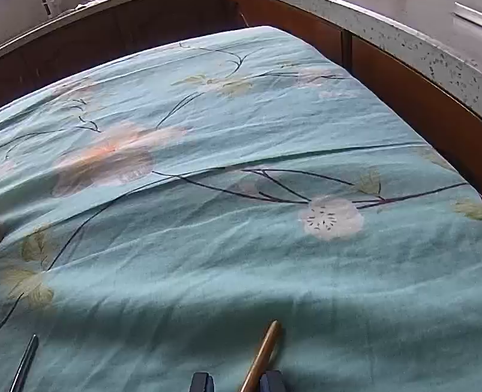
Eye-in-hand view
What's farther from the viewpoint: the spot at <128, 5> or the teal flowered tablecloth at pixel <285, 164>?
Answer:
spot at <128, 5>
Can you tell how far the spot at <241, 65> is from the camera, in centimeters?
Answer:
35.5
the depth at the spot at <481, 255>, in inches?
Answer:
5.6
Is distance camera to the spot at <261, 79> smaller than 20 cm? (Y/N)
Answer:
N.
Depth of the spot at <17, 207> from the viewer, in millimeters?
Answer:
235
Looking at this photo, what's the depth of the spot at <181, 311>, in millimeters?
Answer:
143
